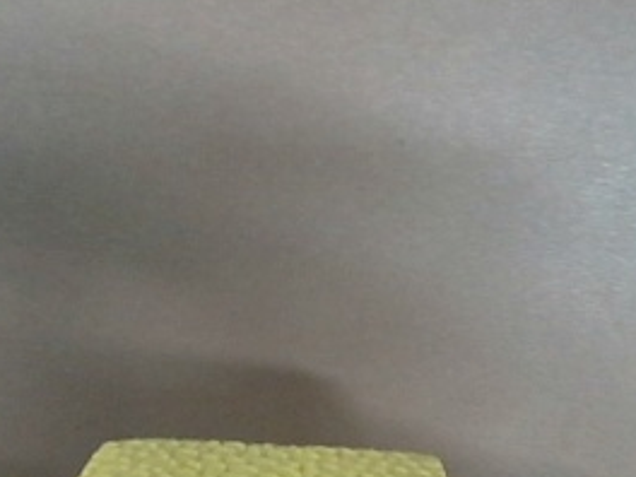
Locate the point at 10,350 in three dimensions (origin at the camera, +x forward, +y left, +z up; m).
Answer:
(0.217, 0.072, -0.026)

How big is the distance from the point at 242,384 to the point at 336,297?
30 mm

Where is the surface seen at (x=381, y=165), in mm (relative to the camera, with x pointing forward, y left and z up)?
(206, -14, 16)

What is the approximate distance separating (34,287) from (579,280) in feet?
0.41

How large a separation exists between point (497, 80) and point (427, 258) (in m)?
0.04

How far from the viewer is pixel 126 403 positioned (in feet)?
0.71

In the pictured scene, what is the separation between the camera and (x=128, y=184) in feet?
0.69

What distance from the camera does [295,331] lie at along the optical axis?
211 mm

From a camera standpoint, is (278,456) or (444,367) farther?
(444,367)

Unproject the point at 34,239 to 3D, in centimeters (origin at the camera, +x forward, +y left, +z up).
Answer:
(21.5, 6.5, 0.0)

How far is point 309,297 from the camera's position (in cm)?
21.0

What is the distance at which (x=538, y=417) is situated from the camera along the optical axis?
0.21 m

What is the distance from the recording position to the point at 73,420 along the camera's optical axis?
217 mm

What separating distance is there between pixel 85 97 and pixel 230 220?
4.3cm

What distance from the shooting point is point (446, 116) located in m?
0.20

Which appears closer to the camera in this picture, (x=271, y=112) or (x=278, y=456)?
(x=278, y=456)

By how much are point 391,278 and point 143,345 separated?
59 mm

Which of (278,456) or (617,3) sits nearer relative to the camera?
(278,456)

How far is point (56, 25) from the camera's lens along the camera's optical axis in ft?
0.69

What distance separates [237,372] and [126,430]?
3.0cm

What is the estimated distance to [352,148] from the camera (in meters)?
0.21
